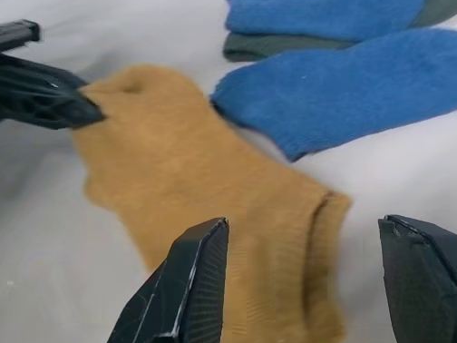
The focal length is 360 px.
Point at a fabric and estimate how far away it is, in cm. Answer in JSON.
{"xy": [264, 6], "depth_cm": 28.8}
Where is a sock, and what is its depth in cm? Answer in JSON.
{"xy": [313, 101], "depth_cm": 21.5}
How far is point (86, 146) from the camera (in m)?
0.192
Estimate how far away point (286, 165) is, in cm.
20.0
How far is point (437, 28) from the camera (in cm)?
22.7
